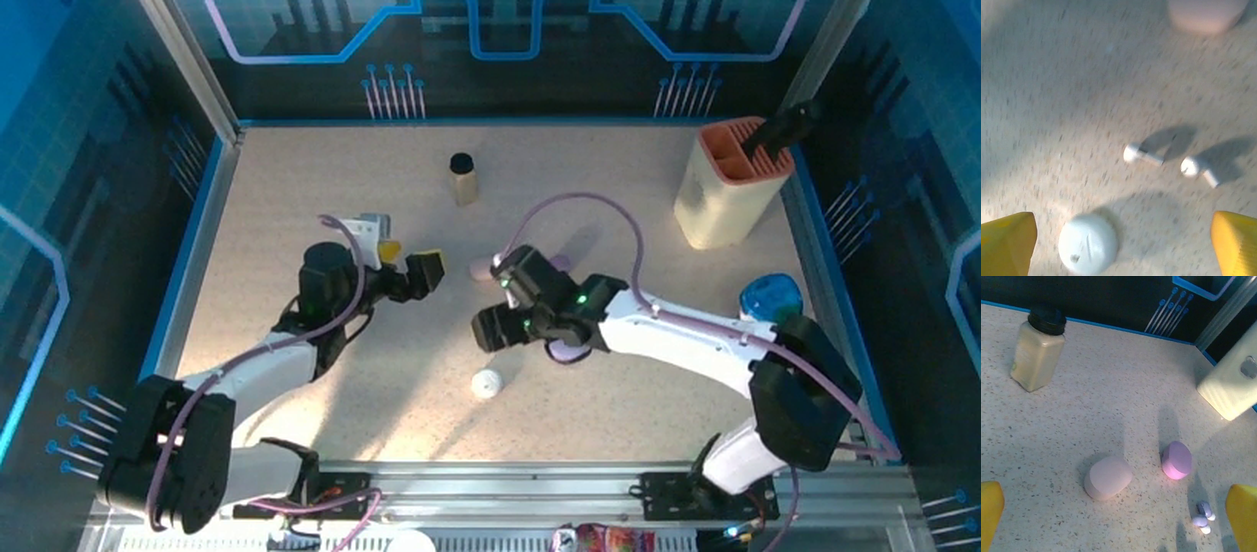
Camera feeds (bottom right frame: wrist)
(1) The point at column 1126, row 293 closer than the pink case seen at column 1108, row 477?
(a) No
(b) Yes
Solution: a
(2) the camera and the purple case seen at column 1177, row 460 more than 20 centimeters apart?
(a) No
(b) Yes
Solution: b
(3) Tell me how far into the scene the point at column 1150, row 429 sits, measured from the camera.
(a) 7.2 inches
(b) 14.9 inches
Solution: b
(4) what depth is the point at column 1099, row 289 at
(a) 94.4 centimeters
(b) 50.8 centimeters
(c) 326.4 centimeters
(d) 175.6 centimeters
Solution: b
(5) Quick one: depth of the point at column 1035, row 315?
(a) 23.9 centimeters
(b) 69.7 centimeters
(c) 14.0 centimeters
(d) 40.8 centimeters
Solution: a
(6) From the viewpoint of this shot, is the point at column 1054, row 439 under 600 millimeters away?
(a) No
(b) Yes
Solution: b
